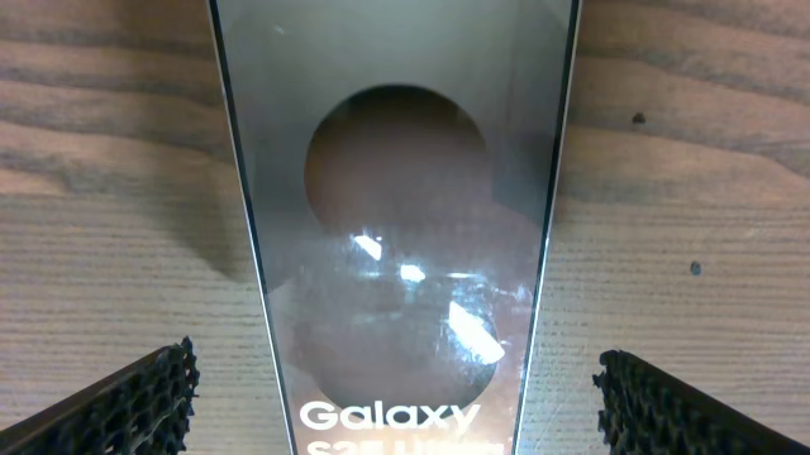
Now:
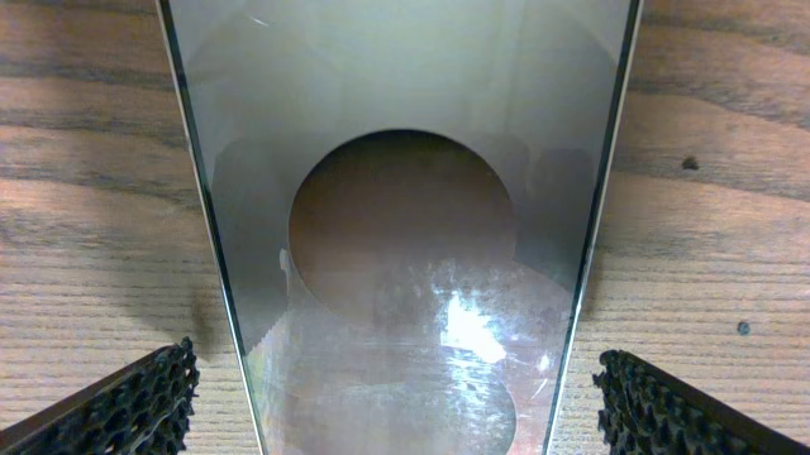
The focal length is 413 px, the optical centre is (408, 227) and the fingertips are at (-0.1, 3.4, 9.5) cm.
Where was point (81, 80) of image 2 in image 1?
[137, 50]
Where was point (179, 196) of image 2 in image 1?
[212, 148]
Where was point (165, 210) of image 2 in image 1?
[200, 160]
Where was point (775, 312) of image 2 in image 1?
[722, 254]
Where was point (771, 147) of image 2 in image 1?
[706, 105]
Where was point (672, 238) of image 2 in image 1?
[628, 185]
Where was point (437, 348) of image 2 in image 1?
[429, 278]
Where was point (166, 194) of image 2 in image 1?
[202, 146]
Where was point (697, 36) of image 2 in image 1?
[637, 10]
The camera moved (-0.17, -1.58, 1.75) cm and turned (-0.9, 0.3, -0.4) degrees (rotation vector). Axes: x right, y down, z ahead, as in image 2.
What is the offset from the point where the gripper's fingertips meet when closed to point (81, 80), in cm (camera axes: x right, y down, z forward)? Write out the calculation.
In image 1: (137, 50)
Lens distortion: small
Corrected for the turn = (137, 50) rotated by (0.9, -0.3, 0.4) degrees = (133, 40)
Disparity in x = 133 - 81 = 52 px
Pixels from centre = 133 - 408 = -275 px
Depth = (focal length · move right - pixels from centre · move ahead) / disparity = (413 · (-0.17) - (-275) · 1.75) / 52 = (-70.21 - (-481.25)) / 52 = 411.04 / 52 = 7.9 cm
Right of the camera ≈ -6.4 cm
Down from the camera ≈ -2.9 cm
Offset = (right, down, depth) - fingertips = (-6.4, -2.9, 7.9) - (-0.1, 3.4, 9.5) = (-6.3, -6.3, -1.6) cm
If I closed now, would that point be between the fingertips? no
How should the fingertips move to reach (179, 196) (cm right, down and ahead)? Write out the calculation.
In image 1: (212, 148)
Lens distortion: small
Corrected for the turn = (212, 148) rotated by (0.9, -0.3, 0.4) degrees = (209, 140)
Disparity in y = 140 - 196 = -56 px
Pixels from centre = 140 - 227 = -87 px
Depth = (focal length · move down - pixels from centre · move ahead) / disparity = (413 · (-1.58) - (-87) · 1.75) / (-56) = (-652.54 - (-152.25)) / (-56) = -500.29 / (-56) = 8.9 cm
Right of the camera = (x - centre x) · depth / focal length = (179 - 408) · 8.9 / 413 = -4.9 cm
Down from the camera = (y - centre y) · depth / focal length = (196 - 227) · 8.9 / 413 = -0.7 cm
Offset = (right, down, depth) - fingertips = (-4.9, -0.7, 8.9) - (-0.1, 3.4, 9.5) = (-4.8, -4.1, -0.6) cm
If I closed now, would that point be between the fingertips? no
